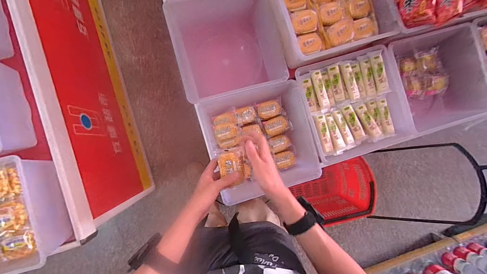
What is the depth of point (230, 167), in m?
0.464
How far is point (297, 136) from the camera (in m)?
0.594
